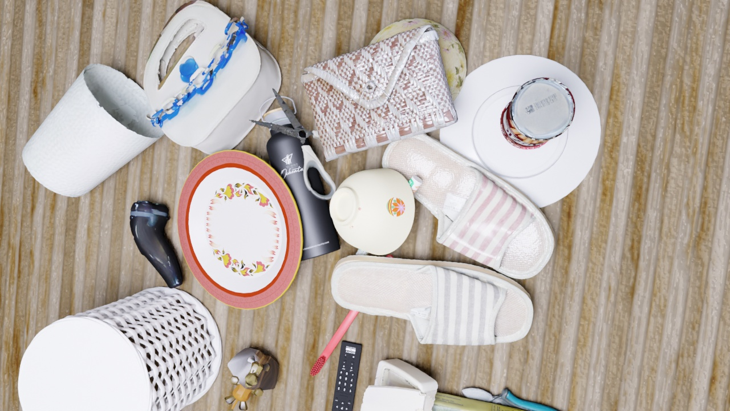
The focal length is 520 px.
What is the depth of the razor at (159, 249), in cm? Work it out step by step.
Edges: (150, 201), (168, 287)
Physical span parallel to the image plane ≈ 13.2 cm
Apparent span = √((168 - 150)² + (287 - 201)²) = 88 px
Depth = focal length × physical span / apparent span = 520 × 13.2 / 88 = 78.0 cm
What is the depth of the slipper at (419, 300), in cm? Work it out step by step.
Edges: (331, 294), (533, 309)
Physical span parallel to the image plane ≈ 26.9 cm
Apparent span = √((533 - 331)² + (309 - 294)²) = 203 px
Depth = focal length × physical span / apparent span = 520 × 26.9 / 203 = 68.9 cm
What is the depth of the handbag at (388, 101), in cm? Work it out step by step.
Edges: (312, 110), (444, 71)
Physical span parallel to the image plane ≈ 17.4 cm
Apparent span = √((444 - 312)² + (110 - 71)²) = 138 px
Depth = focal length × physical span / apparent span = 520 × 17.4 / 138 = 65.6 cm
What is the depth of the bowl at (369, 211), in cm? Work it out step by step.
Edges: (329, 211), (415, 211)
Physical span parallel to the image plane ≈ 11.2 cm
Apparent span = 415 - 329 = 86 px
Depth = focal length × physical span / apparent span = 520 × 11.2 / 86 = 67.7 cm
